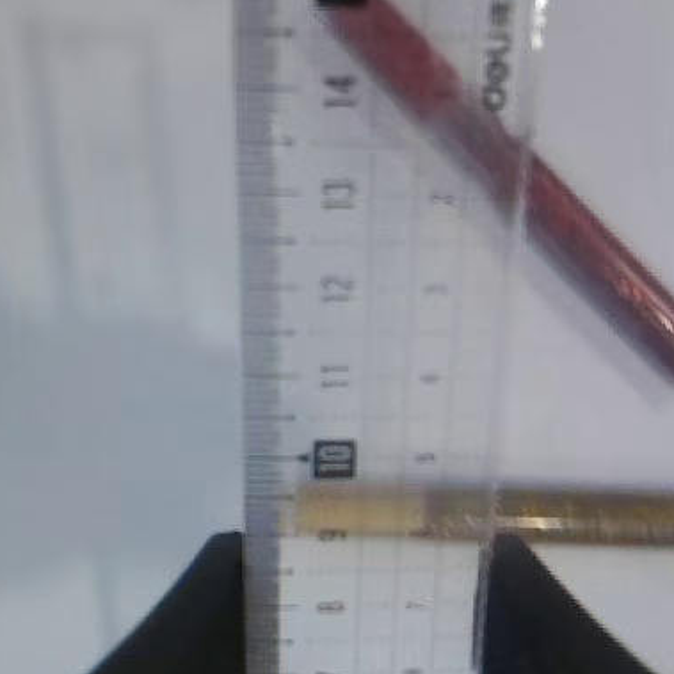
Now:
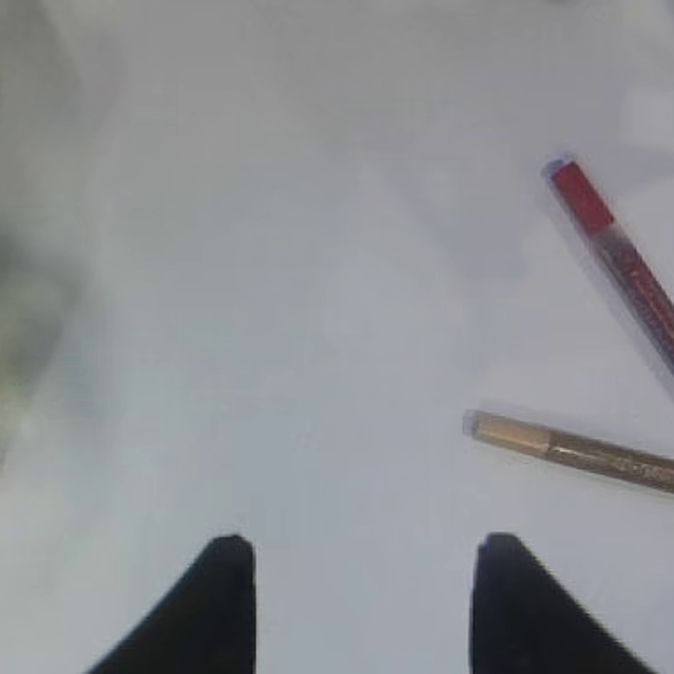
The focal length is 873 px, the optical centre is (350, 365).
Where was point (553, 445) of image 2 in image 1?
[433, 516]
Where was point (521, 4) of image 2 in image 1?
out of view
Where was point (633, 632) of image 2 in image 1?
out of view
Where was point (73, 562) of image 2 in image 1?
out of view
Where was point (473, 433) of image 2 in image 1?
[289, 518]
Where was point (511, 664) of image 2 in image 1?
on the gripper
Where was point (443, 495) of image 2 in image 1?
hidden
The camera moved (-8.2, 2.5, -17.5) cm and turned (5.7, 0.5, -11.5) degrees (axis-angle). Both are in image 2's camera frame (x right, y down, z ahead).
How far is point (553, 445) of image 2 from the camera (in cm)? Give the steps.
Match in image 1: (433, 516)
Lens distortion: small
Without the rotation = (433, 516) rotated by (-5.7, -0.5, 11.5) degrees = (386, 620)
Disparity in y = 620 - 445 = 175 px
Pixels from centre = 620 - 365 = 255 px
Depth = (focal length × move down - pixels from centre × move ahead) / disparity = (873 × 2.5 - 255 × (-17.5)) / 175 = (2182.5 - (-4462.5)) / 175 = 6645 / 175 = 38.0 cm
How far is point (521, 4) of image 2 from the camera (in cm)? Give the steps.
Match in image 1: out of view, so can't triangulate
Depth by eye ≈ 39.8 cm
